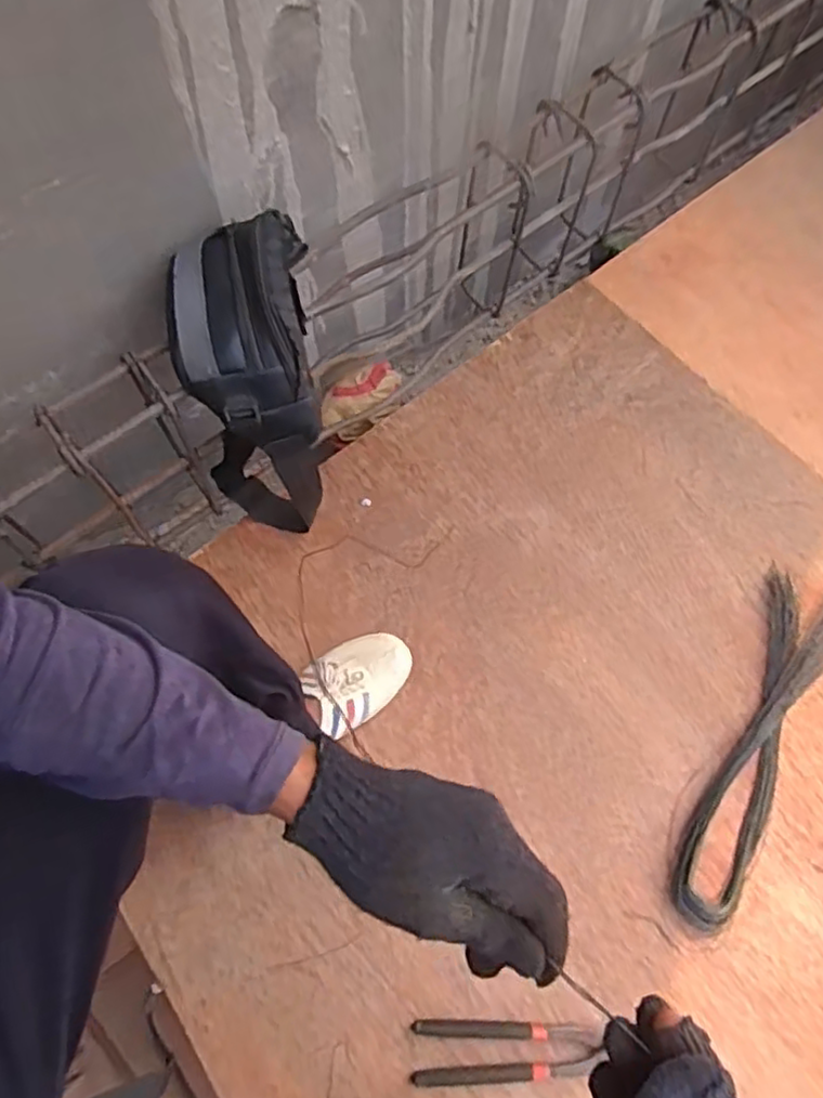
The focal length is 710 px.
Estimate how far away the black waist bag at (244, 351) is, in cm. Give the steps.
Endpoints: (267, 210), (293, 533)
True size ≈ 36.5 cm
Size in pixels = √((293 - 267)² + (533 - 210)²) = 324 px
Distance from the camera = focal length · true size / size in pixels = 710 · 36.5 / 324 = 80.0 cm
